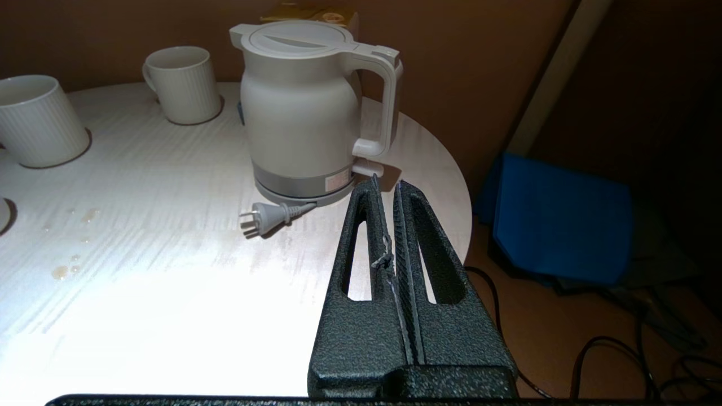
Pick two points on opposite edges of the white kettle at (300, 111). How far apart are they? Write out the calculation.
Actual size ≈ 16.9 cm
Edge pixels: (245, 120), (397, 96)
Apparent size = sqrt((397 - 245)^2 + (120 - 96)^2) = 154 px
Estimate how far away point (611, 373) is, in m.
0.601
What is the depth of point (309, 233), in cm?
41.7
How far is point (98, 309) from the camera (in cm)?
34.8
